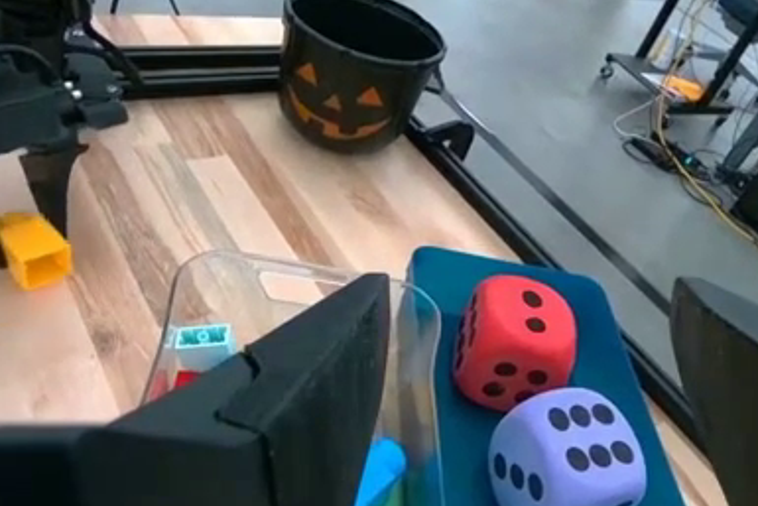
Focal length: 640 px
Query: Based on the wrist camera, what up or down move of the end effector aligns it with the red die located at (518, 329)?
Options: 21 centimetres up | 21 centimetres down
Result: 21 centimetres down
Query: tcp to the red die located at (518, 329) along the approach axis, how far
Options: 32 centimetres | 23 centimetres | 66 centimetres | 46 centimetres
Result: 32 centimetres
